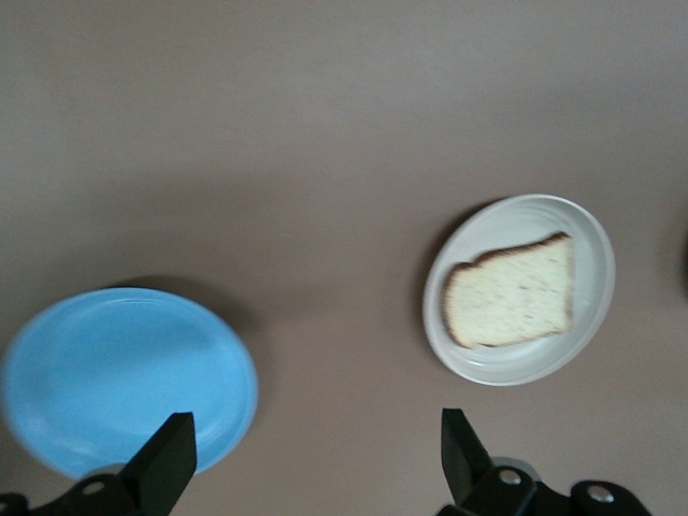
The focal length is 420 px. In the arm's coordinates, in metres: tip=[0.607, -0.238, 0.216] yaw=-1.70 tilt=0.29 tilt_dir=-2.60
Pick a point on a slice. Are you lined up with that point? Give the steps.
Slice: pixel (507, 298)
Where the gripper would land: (290, 256)
Error right in the image: about 0.207 m
Error up in the image: about -0.052 m
Image right, in the arm's axes = (cos(yaw), sin(yaw)) = (cos(-1.70), sin(-1.70)) = (-0.129, -0.992)
Image up, in the arm's axes = (-sin(yaw), cos(yaw)) = (0.992, -0.129)
Move = error right * image right + error up * image up = 0.207 * (-0.129, -0.992) + (-0.052) * (0.992, -0.129) = (-0.078, -0.199) m
Target = tip + move = (0.607, -0.238) + (-0.078, -0.199) = (0.529, -0.437) m
Length of the move = sqrt((-0.078)^2 + (-0.199)^2) = 0.214 m
Lined up (within 0.02 m)? 0.214 >= 0.02, so no
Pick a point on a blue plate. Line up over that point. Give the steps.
Blue plate: pixel (111, 360)
Where the gripper would land: (290, 256)
Error right in the image: about -0.163 m
Error up in the image: about -0.082 m
Image right, in the arm's axes = (cos(yaw), sin(yaw)) = (cos(-1.70), sin(-1.70)) = (-0.129, -0.992)
Image up, in the arm's axes = (-sin(yaw), cos(yaw)) = (0.992, -0.129)
Move = error right * image right + error up * image up = -0.163 * (-0.129, -0.992) + (-0.082) * (0.992, -0.129) = (-0.060, 0.172) m
Target = tip + move = (0.607, -0.238) + (-0.060, 0.172) = (0.547, -0.066) m
Length of the move = sqrt((-0.060)^2 + 0.172^2) = 0.182 m
Already lined up (within 0.02 m)? 0.182 >= 0.02, so no
